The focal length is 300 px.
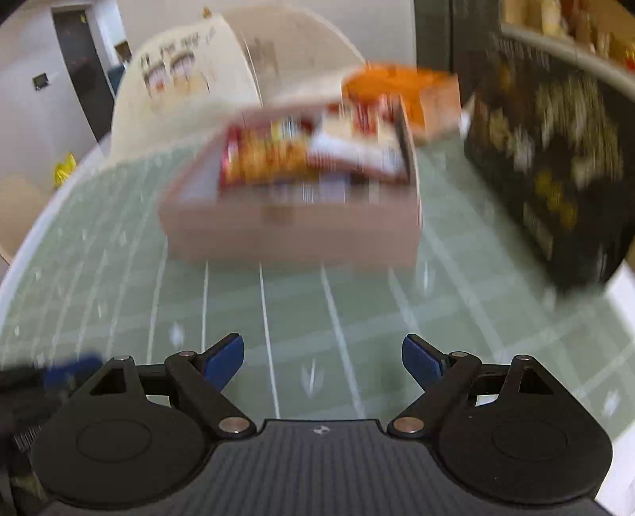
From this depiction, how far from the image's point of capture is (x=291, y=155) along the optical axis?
0.243 meters

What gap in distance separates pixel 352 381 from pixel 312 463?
12.5 cm

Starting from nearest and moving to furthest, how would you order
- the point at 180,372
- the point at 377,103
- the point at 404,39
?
the point at 180,372
the point at 377,103
the point at 404,39

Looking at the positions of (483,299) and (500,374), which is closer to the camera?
(500,374)

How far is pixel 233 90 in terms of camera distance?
0.396 meters

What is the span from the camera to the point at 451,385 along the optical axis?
0.071m

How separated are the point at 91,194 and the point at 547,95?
0.643 meters

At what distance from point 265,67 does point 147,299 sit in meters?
0.592

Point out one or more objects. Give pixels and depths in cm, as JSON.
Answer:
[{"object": "black pouch", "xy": [555, 159], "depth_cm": 16.2}, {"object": "pink box", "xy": [294, 234], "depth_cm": 19.0}]

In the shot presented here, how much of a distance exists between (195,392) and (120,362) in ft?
0.106

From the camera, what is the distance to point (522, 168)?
0.202 m

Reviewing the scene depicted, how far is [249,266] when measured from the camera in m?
0.226

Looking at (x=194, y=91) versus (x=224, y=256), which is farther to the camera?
(x=194, y=91)

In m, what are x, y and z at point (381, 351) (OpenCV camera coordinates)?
(0.036, 0.051, 0.175)

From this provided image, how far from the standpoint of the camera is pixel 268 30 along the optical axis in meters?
0.507

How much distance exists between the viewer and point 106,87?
2364 millimetres

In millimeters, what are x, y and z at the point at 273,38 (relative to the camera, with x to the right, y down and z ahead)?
(-112, -528, 521)

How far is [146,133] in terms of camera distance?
43.4cm
